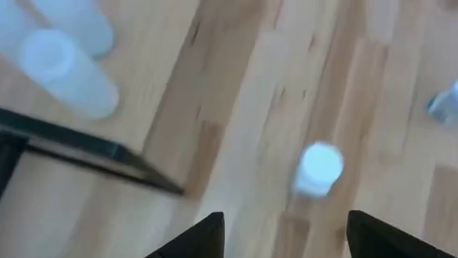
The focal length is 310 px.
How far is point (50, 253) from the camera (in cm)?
34.4
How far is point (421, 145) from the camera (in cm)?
38.3
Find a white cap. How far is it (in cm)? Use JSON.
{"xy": [321, 165], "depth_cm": 28.6}
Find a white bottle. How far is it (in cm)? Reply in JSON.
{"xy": [55, 62], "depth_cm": 16.9}
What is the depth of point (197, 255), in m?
0.074
